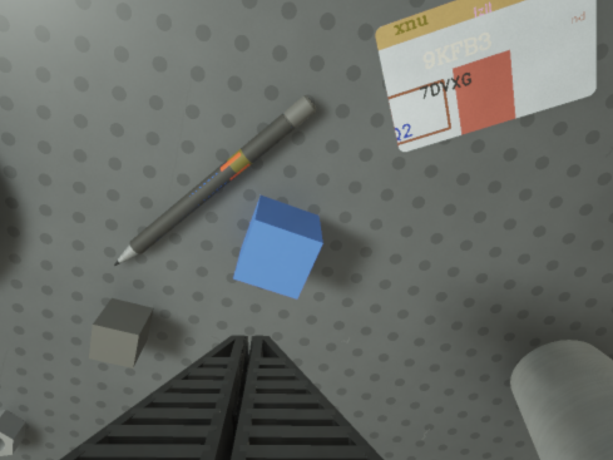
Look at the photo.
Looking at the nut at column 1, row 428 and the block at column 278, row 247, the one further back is the nut.
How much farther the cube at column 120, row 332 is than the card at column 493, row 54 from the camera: 2.7 cm.
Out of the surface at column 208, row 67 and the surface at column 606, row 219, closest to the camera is the surface at column 208, row 67.
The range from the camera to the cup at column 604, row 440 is 17.7 cm.
